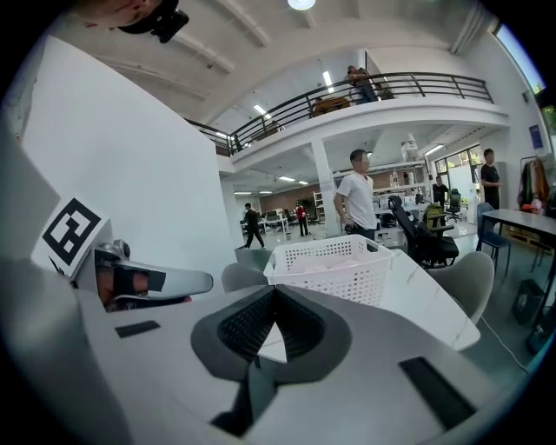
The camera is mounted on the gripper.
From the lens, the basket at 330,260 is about 0.6 meters away.
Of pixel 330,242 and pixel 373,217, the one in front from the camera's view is pixel 330,242.
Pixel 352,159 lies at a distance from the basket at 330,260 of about 1.2 meters.
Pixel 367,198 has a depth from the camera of 1.2 meters.
